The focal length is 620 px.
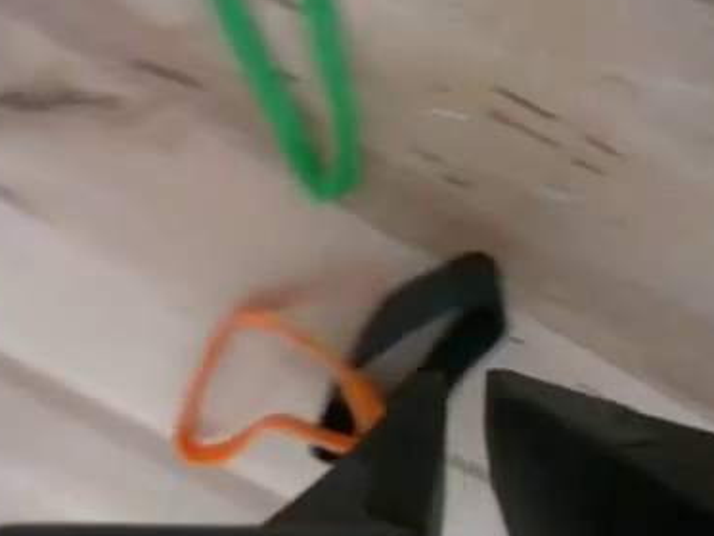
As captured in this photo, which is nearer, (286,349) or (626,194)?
(626,194)

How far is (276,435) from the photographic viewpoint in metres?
0.167

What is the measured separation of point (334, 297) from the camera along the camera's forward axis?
0.145 metres

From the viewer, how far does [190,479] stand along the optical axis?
0.595 ft

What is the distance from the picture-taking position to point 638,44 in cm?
10.8

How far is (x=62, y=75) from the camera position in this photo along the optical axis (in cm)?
13.6

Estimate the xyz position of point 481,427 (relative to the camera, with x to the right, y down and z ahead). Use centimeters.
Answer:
(3.1, 4.0, 15.2)

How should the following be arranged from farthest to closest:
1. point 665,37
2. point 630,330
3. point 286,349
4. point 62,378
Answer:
point 62,378, point 286,349, point 630,330, point 665,37

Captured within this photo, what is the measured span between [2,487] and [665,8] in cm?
22.3

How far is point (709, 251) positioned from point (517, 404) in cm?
6.4

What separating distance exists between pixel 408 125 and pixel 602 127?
3.7cm

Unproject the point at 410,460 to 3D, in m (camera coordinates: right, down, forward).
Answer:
(0.006, 0.023, 0.072)

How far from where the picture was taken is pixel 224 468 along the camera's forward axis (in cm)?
17.6

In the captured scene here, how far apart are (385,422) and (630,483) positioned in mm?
33

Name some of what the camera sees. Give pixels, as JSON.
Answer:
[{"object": "orange band", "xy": [249, 399]}, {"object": "black band", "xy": [431, 322]}, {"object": "green band", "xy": [299, 71]}]

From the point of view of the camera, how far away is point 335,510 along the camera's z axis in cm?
6.1

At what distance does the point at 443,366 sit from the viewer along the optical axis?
0.137m

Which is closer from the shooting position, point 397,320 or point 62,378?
point 397,320
